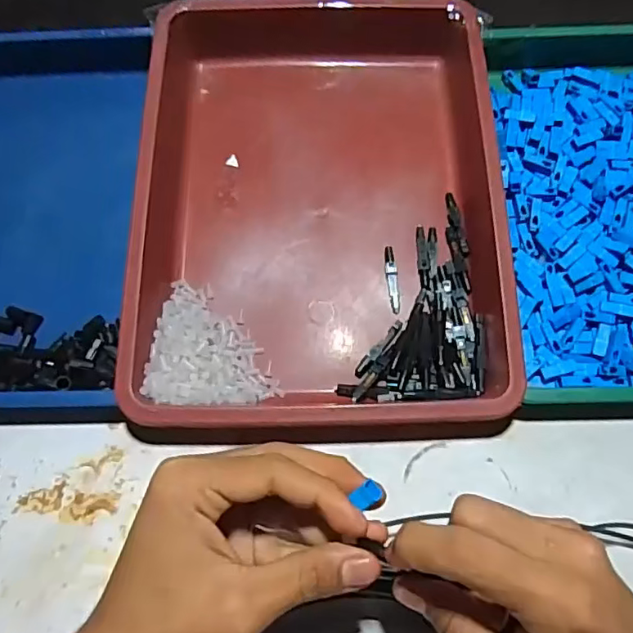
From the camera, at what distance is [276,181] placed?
0.462m

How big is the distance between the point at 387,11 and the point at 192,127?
19.6cm

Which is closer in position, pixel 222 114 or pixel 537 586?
pixel 537 586

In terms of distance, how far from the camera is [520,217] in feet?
1.375

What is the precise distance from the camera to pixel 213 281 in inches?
17.04

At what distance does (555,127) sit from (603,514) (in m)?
0.303

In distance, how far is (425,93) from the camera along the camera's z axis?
1.563 feet

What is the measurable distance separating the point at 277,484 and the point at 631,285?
12.64 inches

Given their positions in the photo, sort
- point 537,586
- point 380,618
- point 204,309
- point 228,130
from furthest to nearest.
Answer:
point 228,130 > point 204,309 > point 380,618 > point 537,586

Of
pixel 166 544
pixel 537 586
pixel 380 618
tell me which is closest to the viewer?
pixel 537 586

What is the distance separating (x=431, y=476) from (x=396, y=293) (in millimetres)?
138

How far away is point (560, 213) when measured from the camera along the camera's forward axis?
1.392 ft

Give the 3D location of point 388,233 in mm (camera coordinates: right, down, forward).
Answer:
(58, -67, 441)

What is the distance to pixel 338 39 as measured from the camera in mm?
495

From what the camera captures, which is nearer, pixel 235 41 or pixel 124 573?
pixel 124 573

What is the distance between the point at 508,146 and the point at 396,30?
146 mm

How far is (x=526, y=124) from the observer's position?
441 mm

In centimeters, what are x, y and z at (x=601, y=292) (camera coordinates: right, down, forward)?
(21.5, -1.8, 40.9)

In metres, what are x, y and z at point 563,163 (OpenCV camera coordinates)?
(0.201, -0.125, 0.439)

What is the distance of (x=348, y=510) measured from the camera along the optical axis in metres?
0.229

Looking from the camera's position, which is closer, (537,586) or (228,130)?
(537,586)

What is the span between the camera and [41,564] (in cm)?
33.3

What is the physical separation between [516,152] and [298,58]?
21.7 cm
